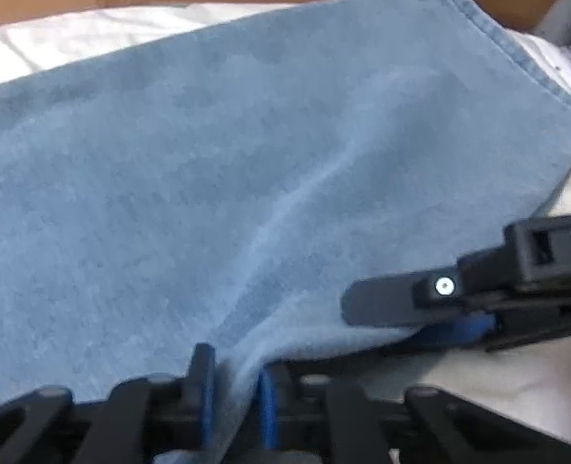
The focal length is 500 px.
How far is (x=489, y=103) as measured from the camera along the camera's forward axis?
0.339m

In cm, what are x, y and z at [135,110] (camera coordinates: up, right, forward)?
(6.8, -8.3, 26.4)

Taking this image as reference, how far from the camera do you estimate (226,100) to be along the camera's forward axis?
281mm

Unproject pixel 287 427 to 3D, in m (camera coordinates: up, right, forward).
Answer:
(-0.040, 0.001, 0.098)

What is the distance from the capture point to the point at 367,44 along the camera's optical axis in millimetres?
339

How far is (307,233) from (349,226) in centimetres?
2.4

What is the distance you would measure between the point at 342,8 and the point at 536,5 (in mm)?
229

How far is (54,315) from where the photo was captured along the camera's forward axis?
19.3 cm

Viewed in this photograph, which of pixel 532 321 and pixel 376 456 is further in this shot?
pixel 532 321

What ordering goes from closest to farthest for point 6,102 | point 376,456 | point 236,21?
point 376,456 → point 6,102 → point 236,21

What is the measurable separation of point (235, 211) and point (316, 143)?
67 mm

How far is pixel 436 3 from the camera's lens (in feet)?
1.290

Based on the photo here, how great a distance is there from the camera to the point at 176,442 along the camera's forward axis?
3.74 inches

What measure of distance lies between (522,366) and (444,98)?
0.604 feet

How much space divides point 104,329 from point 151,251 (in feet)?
0.143

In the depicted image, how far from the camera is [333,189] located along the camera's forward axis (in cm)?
25.8

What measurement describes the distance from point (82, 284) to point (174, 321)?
0.044 meters

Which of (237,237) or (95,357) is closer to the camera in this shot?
(95,357)

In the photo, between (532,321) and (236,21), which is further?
(236,21)

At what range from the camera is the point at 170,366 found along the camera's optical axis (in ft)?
0.639

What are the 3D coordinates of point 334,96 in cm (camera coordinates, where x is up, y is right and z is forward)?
(8.4, 3.1, 30.2)

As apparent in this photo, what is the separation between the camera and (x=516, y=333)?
0.639 ft

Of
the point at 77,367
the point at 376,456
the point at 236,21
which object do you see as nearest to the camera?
the point at 376,456
